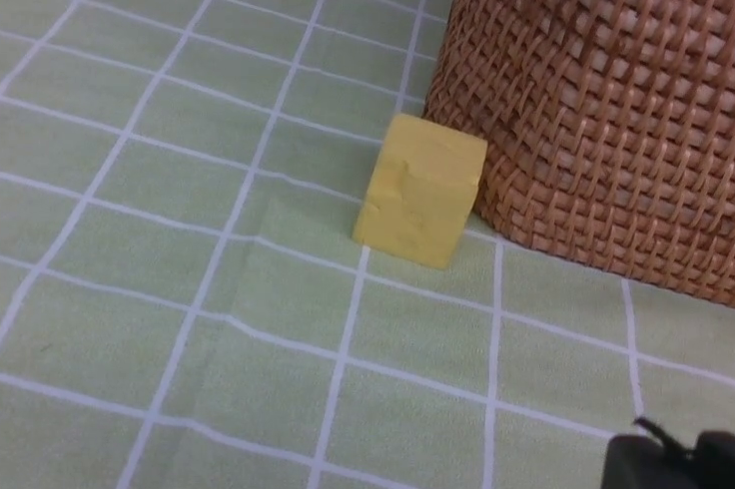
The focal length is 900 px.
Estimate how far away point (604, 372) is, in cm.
29.4
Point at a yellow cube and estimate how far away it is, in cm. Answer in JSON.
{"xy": [422, 191], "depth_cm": 29.2}
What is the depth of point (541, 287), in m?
0.317
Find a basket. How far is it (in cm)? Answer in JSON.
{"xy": [690, 100], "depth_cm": 28.1}
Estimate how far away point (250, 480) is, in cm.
23.6
